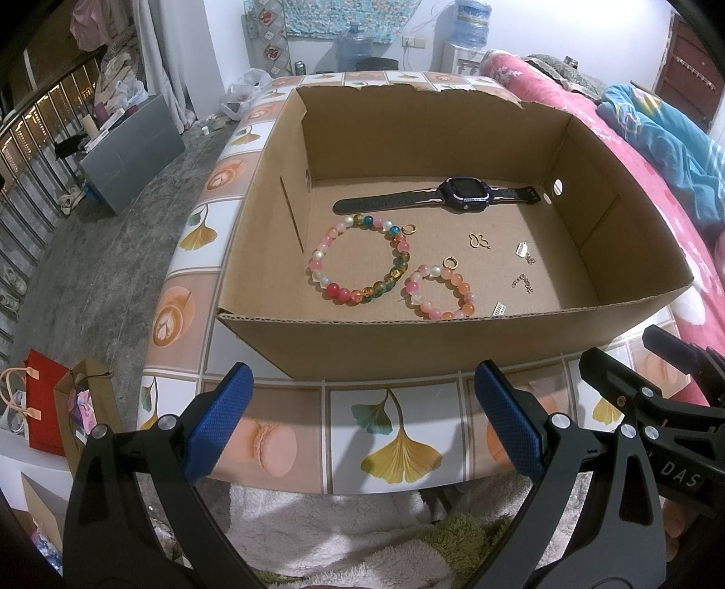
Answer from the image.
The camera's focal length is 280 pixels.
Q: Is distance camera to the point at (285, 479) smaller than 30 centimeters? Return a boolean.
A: True
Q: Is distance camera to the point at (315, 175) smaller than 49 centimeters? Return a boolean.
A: True
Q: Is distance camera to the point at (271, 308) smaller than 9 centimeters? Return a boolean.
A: False
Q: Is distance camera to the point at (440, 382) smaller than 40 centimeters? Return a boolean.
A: True
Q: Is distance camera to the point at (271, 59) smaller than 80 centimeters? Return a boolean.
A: False
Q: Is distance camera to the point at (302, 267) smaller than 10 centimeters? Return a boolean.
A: False
